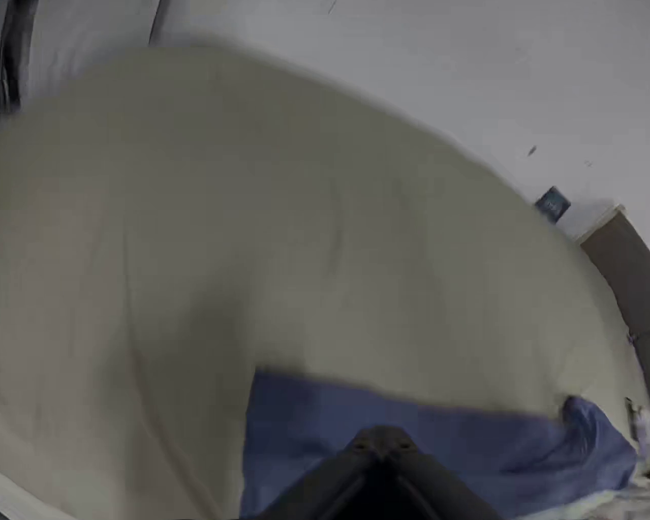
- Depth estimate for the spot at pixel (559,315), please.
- About 44.3 cm from the camera.
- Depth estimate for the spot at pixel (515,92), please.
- About 80.9 cm from the camera.
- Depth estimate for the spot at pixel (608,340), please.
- About 51.6 cm from the camera.
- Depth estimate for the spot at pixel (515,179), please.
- About 104.0 cm from the camera.
